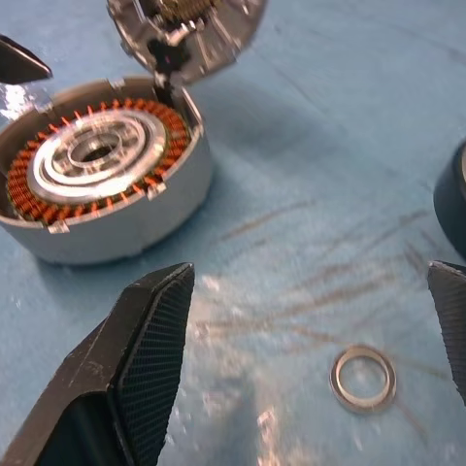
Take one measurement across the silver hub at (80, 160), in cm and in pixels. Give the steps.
True size ≈ 6.2 cm
Opposite edges: (28, 176), (166, 136)
Size in the image = √((166 − 28)² + (176 − 136)²) = 144 px
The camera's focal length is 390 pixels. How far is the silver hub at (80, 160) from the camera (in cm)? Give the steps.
Distance from the camera = focal length × true size ÷ size in the image = 390 × 6.2 ÷ 144 = 16.8 cm
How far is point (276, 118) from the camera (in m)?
0.214
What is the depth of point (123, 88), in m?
0.192
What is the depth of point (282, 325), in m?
0.140
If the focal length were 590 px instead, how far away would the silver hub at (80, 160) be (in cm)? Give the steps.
Distance from the camera = focal length × true size ÷ size in the image = 590 × 6.2 ÷ 144 = 25.4 cm
